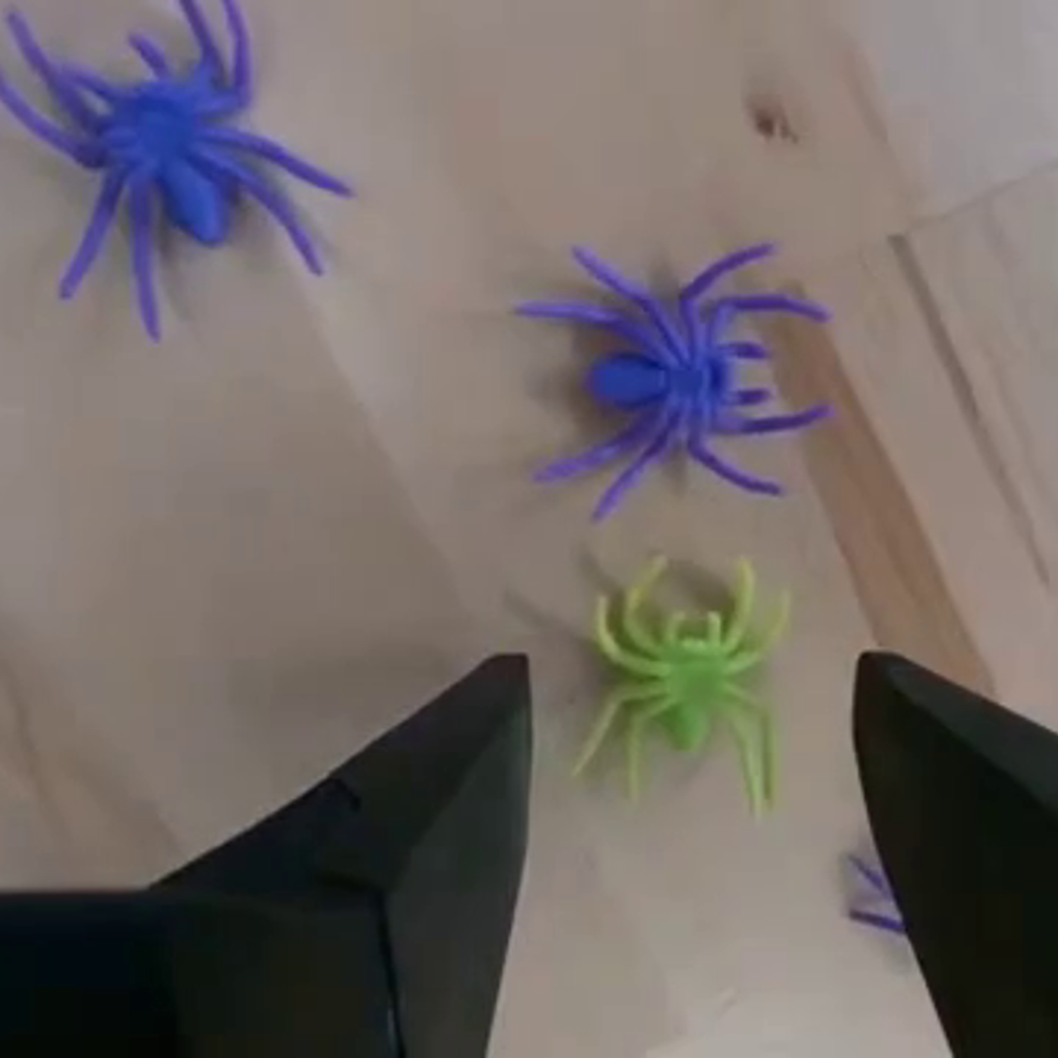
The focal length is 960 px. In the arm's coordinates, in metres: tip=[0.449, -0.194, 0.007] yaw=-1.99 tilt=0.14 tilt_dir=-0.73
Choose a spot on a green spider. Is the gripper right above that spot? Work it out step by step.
Green spider: at (680, 692)
Going straight down, the gripper lands at: (701, 664)
Error right in the picture ≈ -0.003 m
Error up in the picture ≈ -0.003 m
Picture right, in the arm's axes = (cos(yaw), sin(yaw)) = (cos(-1.99), sin(-1.99)) = (-0.407, -0.913)
Picture up, in the arm's axes = (-sin(yaw), cos(yaw)) = (0.913, -0.407)
Move = error right * picture right + error up * picture up = -0.003 * (-0.407, -0.913) + (-0.003) * (0.913, -0.407) = (-0.002, 0.004) m
Goal = tip + move = (0.449, -0.194) + (-0.002, 0.004) = (0.447, -0.190) m
Length of the move = sqrt((-0.002)^2 + 0.004^2) = 0.004 m
Lined up (within 0.02 m)? 0.004 < 0.02, so yes
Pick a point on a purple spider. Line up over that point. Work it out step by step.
Purple spider: at (151, 142)
Going straight down, the gripper lands at: (701, 664)
Error right in the picture ≈ -0.058 m
Error up in the picture ≈ 0.059 m
Picture right, in the arm's axes = (cos(yaw), sin(yaw)) = (cos(-1.99), sin(-1.99)) = (-0.407, -0.913)
Picture up, in the arm's axes = (-sin(yaw), cos(yaw)) = (0.913, -0.407)
Move = error right * picture right + error up * picture up = -0.058 * (-0.407, -0.913) + 0.059 * (0.913, -0.407) = (0.077, 0.029) m
Goal = tip + move = (0.449, -0.194) + (0.077, 0.029) = (0.526, -0.165) m
Length of the move = sqrt(0.077^2 + 0.029^2) = 0.082 m
Lined up before the move (within 0.02 m)? 0.082 >= 0.02, so no
